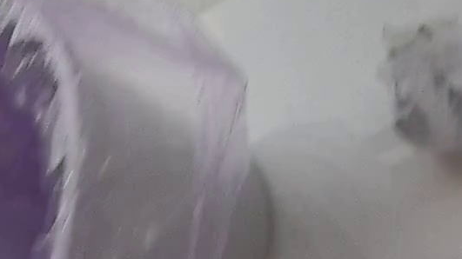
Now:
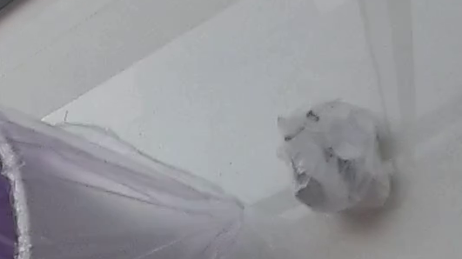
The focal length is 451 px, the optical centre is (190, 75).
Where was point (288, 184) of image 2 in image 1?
[387, 114]
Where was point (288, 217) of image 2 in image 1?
[385, 159]
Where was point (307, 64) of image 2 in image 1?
out of view
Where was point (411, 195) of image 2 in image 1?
out of view
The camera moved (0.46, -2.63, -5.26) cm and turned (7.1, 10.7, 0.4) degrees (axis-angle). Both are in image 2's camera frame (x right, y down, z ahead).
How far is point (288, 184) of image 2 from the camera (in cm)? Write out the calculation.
In image 1: (387, 114)
Lens distortion: too large to triangulate
Depth ≈ 40.5 cm
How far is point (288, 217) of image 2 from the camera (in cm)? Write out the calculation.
In image 1: (385, 159)
Lens distortion: too large to triangulate
Depth ≈ 39.3 cm
